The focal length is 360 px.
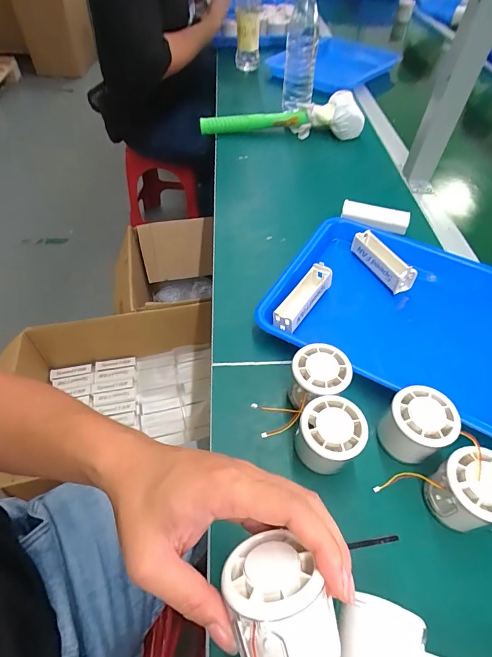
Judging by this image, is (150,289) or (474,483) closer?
(474,483)

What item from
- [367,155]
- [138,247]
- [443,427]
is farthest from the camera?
[138,247]

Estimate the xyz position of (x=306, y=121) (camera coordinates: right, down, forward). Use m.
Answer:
(0.121, -0.413, 0.733)

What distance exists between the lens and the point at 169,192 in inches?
64.88

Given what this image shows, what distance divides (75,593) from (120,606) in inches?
2.07

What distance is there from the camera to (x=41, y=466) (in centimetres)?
28.1

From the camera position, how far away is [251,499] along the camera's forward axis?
0.201 metres

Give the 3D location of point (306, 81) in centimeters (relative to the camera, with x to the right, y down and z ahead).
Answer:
(12.1, -49.4, 73.6)

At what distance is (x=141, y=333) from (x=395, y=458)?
0.703 m

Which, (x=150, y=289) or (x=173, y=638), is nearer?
(x=173, y=638)

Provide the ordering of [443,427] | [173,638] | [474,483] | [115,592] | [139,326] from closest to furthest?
1. [474,483]
2. [443,427]
3. [115,592]
4. [173,638]
5. [139,326]

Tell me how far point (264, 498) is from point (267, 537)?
0.044 metres

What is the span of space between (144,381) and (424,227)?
2.348 feet

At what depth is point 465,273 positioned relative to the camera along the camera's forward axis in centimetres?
49.2

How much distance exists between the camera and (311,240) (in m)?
0.522

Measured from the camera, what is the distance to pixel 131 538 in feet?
0.661

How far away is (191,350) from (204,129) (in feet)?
1.727

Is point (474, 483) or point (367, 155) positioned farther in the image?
point (367, 155)

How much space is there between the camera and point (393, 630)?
9.62 inches

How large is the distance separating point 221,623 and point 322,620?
54 mm

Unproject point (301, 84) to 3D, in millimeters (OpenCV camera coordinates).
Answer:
(110, -485, 730)

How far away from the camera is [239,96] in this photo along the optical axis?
0.914 meters

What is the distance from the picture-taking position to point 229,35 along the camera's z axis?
3.047 feet
